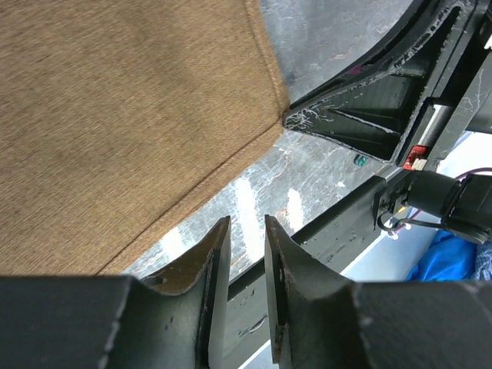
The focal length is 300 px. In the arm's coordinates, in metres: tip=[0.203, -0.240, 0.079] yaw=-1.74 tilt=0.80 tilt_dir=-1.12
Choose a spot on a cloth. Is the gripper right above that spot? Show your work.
Cloth: pixel (139, 104)
Going straight down, the gripper lands at: (181, 179)
Offset right in the picture ≈ -0.020 m
Offset up in the picture ≈ 0.051 m
Picture right, in the arm's axes = (cos(yaw), sin(yaw)) = (cos(-1.74), sin(-1.74)) = (-0.168, -0.986)
Picture up, in the arm's axes = (-sin(yaw), cos(yaw)) = (0.986, -0.168)
Move = offset right · picture right + offset up · picture up = -0.020 · (-0.168, -0.986) + 0.051 · (0.986, -0.168) = (0.054, 0.011) m
New position = tip + move = (0.203, -0.240) + (0.054, 0.011) = (0.257, -0.229) m
Distance to move = √(0.054² + 0.011²) = 0.055 m
Lined up (within 0.02 m)? 0.055 ≥ 0.02, so no
